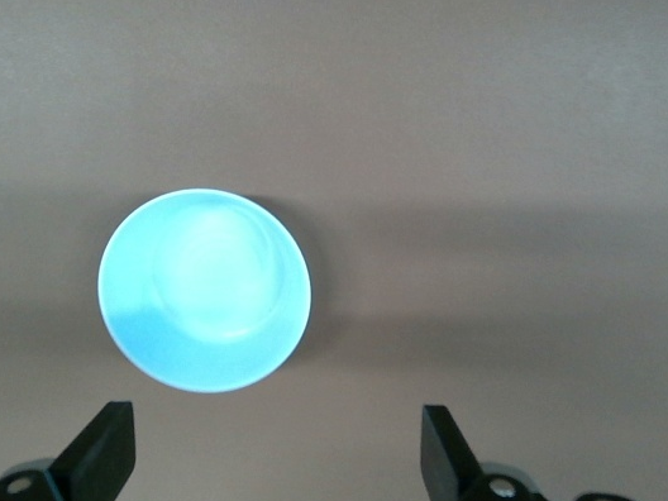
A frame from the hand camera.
Tell me the distance between the camera and the spot at [10, 105].
A. 571 mm
B. 1146 mm
C. 2298 mm
D. 285 mm
D. 285 mm
For the log: distance between the spot at [318, 343] and the spot at [444, 485]?
A. 210 mm
B. 116 mm
C. 35 mm
D. 64 mm
A. 210 mm
Please tell me the depth of the spot at [583, 249] as seen from the camera.
A. 1414 mm
B. 529 mm
C. 865 mm
D. 323 mm
D. 323 mm
When you look at this picture and think about how far things are from the camera, which would you say is nearer, the spot at [453, 154] or the spot at [444, 485]?
A. the spot at [444, 485]
B. the spot at [453, 154]
A. the spot at [444, 485]
What is the direct line distance between the spot at [502, 114] and the spot at [453, 154]?
A. 25 mm
B. 17 mm
C. 38 mm
C. 38 mm
